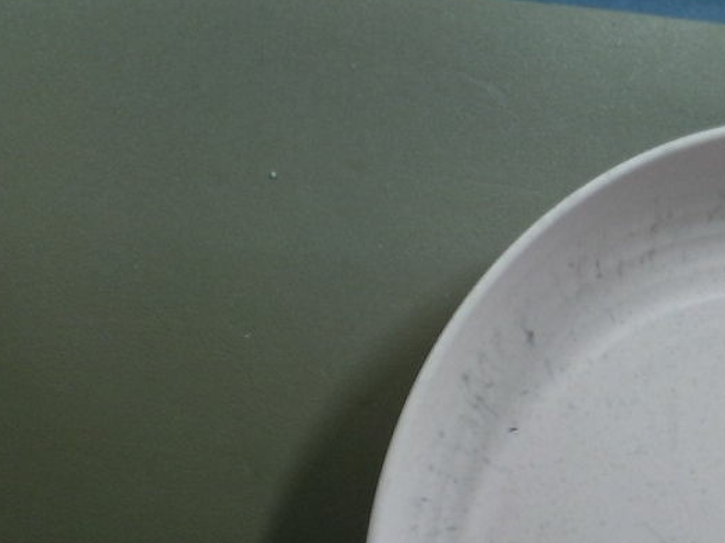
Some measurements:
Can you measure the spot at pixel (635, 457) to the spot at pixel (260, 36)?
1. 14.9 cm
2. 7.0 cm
1.
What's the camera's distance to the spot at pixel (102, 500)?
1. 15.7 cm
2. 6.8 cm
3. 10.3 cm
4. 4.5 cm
1.
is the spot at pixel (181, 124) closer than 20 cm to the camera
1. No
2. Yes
2.
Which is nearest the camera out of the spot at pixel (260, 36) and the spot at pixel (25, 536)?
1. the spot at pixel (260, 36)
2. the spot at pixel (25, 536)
2.
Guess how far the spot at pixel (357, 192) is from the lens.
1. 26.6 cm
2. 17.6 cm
2.
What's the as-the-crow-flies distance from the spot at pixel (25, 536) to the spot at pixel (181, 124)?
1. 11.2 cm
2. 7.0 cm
1.
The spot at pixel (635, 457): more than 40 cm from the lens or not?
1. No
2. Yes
1.
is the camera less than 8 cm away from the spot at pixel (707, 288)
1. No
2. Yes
1.
